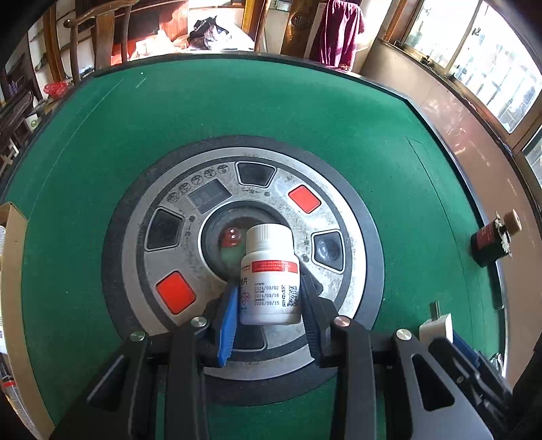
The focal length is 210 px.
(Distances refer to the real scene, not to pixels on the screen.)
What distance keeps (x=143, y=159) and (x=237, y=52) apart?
344 mm

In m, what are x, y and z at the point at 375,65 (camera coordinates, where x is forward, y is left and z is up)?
(1.142, -0.852, 1.318)

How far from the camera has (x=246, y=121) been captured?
0.674 ft

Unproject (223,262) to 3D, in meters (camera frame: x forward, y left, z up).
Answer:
(0.134, 0.031, -0.022)

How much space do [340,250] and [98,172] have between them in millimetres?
235

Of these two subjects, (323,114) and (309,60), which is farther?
(309,60)

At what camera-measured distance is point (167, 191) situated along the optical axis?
15.1 centimetres

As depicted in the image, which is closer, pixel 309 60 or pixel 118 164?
pixel 118 164

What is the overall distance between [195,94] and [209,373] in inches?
11.74

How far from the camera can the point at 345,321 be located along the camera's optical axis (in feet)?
0.24

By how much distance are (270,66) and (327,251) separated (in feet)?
1.17

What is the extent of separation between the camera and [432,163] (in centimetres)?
25.7

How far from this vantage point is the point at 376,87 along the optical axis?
0.36 m

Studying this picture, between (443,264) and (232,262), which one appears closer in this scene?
(232,262)

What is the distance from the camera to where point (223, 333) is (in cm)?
7.0

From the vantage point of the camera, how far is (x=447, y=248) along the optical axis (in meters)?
0.18

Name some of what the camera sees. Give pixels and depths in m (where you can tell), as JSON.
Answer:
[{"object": "round control hub", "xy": [216, 189], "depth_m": 0.158}, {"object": "maroon cloth", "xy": [338, 30]}, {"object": "red die", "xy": [231, 237], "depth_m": 0.142}]

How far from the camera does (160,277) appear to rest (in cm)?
12.1
